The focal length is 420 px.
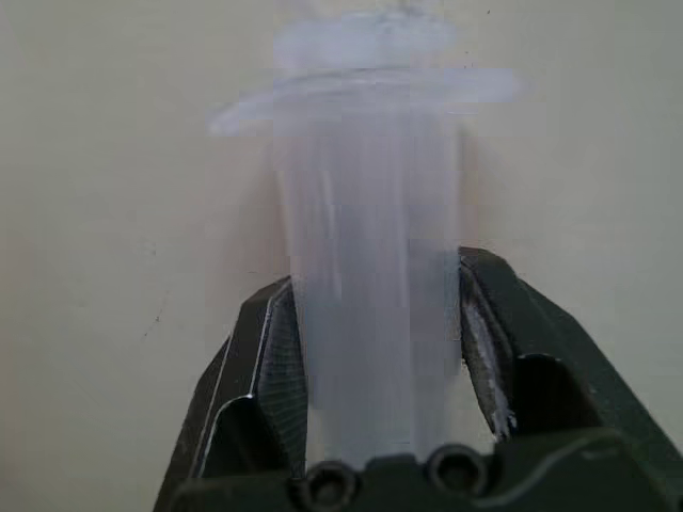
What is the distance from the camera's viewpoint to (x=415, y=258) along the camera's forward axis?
0.076 meters

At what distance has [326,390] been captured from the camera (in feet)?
0.279

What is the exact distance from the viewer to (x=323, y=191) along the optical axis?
7.6cm

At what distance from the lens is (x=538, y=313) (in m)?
0.067

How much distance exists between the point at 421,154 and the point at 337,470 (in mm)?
53

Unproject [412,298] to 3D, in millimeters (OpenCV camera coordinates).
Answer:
(14, 8, 77)

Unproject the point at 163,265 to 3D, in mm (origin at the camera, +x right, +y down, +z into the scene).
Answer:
(-47, 3, 114)

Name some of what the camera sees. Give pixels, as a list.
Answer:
- clear barrel (367, 310)

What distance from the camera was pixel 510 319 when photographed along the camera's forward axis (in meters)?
0.065

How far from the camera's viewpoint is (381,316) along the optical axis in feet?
0.252

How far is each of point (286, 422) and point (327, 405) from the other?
0.016 metres

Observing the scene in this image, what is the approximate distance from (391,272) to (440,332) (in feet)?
0.053

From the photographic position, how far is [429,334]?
0.080 metres

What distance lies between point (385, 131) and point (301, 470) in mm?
61

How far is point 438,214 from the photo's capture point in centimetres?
7.7

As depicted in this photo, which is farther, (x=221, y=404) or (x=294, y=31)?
(x=294, y=31)
